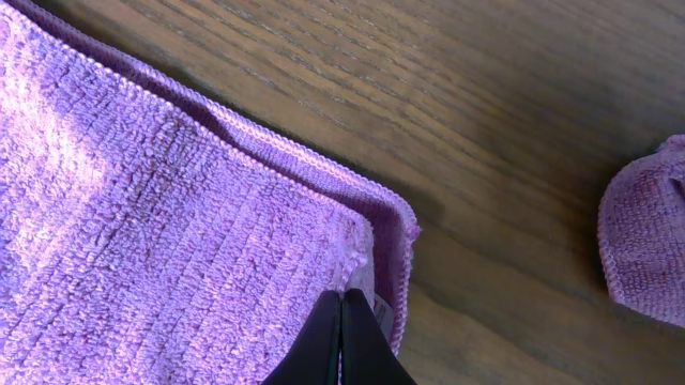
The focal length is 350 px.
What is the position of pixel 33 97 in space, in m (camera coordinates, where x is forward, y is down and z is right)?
(0.130, -0.035, -0.115)

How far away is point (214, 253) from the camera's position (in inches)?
5.22

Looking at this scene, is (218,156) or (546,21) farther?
(546,21)

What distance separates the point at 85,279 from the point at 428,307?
13.1 centimetres

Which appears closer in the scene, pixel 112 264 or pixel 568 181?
pixel 112 264

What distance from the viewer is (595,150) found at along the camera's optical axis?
0.15 meters

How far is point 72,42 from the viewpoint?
0.448 ft

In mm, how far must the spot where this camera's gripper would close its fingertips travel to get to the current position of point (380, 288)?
44

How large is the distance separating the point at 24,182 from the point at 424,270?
0.16 metres

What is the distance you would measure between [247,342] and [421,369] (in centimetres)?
6.9

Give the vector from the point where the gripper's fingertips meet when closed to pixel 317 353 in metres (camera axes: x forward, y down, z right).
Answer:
(-0.034, -0.006, -0.004)

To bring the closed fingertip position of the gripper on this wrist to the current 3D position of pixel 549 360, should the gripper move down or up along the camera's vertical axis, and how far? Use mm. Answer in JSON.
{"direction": "down", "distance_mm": 35}

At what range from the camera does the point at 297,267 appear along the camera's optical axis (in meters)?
0.13

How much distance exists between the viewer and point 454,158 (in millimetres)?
148

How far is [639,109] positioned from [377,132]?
12.3 centimetres

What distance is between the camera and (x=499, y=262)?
14.5 centimetres

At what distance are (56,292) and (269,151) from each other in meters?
0.09

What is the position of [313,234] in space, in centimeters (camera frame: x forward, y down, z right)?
(13.6, 1.7, -1.0)

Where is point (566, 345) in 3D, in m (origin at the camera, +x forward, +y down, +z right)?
(0.143, 0.064, 0.094)

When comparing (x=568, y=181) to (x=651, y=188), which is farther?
(x=568, y=181)

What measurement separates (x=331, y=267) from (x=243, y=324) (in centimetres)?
3.9

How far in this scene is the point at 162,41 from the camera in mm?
143

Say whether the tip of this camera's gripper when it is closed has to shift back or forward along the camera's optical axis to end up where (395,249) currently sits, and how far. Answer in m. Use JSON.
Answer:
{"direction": "forward", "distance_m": 0.041}

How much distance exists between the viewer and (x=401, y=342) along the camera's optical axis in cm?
13.8

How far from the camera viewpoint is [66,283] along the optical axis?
0.13 meters
